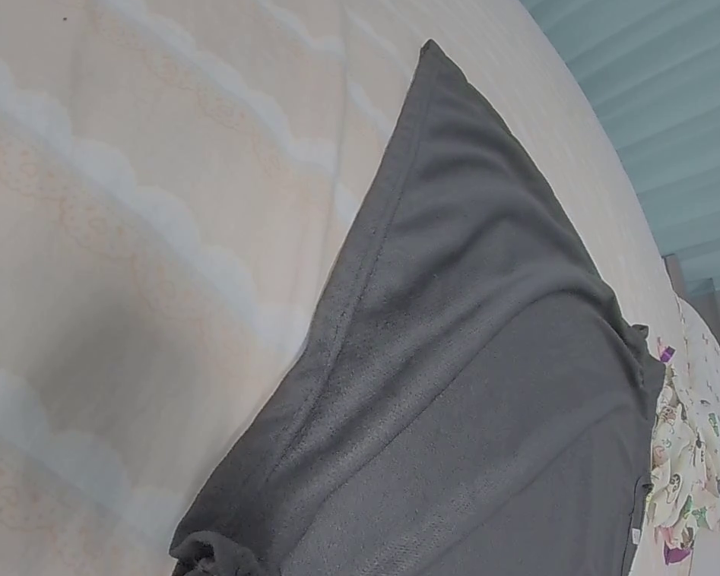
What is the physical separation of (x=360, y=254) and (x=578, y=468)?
0.258m

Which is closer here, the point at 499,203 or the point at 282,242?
the point at 282,242

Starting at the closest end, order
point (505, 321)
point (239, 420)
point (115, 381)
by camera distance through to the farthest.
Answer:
point (115, 381), point (239, 420), point (505, 321)

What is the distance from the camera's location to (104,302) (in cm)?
9.9

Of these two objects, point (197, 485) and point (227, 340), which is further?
point (227, 340)

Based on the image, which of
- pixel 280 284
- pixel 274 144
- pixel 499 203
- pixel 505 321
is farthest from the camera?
pixel 499 203

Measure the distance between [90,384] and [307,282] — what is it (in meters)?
0.090

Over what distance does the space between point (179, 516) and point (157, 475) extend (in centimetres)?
1.5

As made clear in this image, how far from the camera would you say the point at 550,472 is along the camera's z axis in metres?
0.255

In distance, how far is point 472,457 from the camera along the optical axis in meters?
0.188

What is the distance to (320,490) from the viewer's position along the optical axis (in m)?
0.127

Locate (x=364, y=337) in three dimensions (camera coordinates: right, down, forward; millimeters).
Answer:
(2, 20, 162)

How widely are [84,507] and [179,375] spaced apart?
49mm

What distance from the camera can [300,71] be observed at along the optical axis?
202 mm

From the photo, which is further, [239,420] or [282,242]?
[282,242]

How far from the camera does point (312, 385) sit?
138mm

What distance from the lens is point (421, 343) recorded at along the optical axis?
180 millimetres

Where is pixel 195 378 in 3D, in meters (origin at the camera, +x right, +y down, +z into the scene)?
(-0.050, 0.027, 0.113)

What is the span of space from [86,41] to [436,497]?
0.240 m

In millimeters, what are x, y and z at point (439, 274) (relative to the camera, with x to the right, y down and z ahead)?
(39, -7, 208)

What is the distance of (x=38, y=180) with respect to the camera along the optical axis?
0.096 m

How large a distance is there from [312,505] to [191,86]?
170mm

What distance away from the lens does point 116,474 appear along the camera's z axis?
0.087 m
